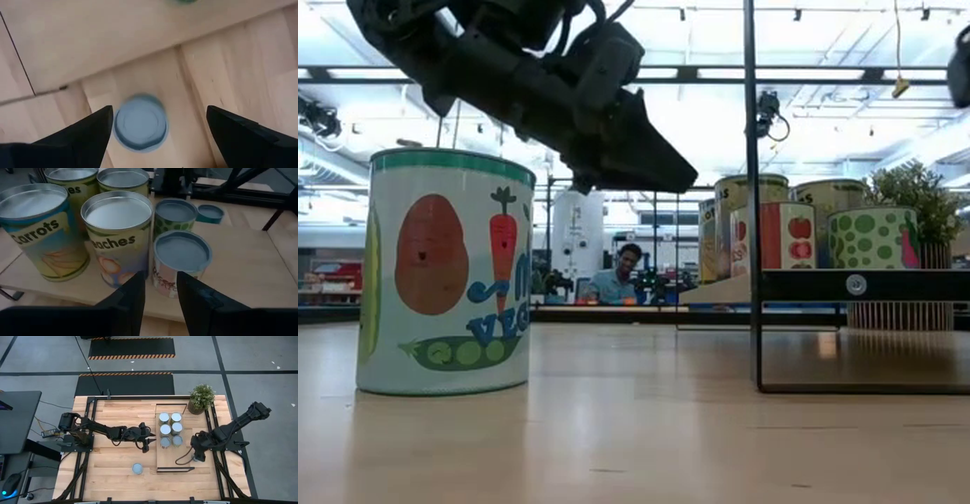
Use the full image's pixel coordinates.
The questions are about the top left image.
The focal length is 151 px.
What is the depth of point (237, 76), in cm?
18.6
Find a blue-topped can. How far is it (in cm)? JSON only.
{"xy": [140, 122], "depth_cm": 16.9}
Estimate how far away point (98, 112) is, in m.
0.09
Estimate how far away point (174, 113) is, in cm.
19.7
